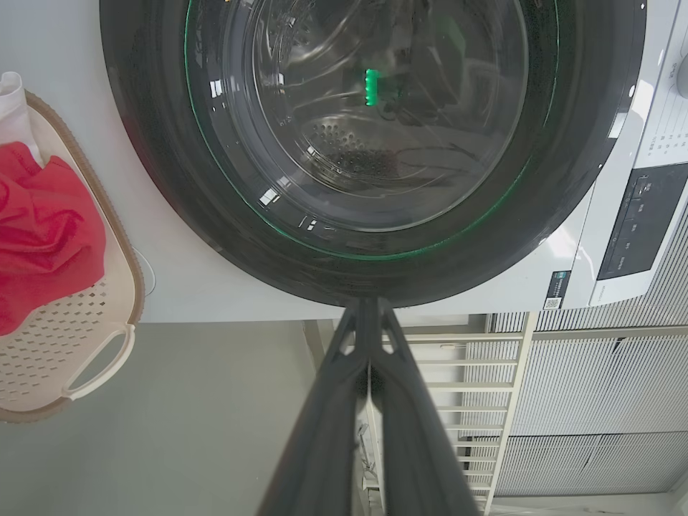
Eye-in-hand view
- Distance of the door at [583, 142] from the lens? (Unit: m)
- 0.324 meters
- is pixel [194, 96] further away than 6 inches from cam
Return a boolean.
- true
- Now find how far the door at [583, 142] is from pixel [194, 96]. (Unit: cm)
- 38.5 centimeters
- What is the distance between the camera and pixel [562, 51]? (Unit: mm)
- 299 millimeters
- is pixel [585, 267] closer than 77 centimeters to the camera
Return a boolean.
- true
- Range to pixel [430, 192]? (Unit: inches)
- 15.9 inches
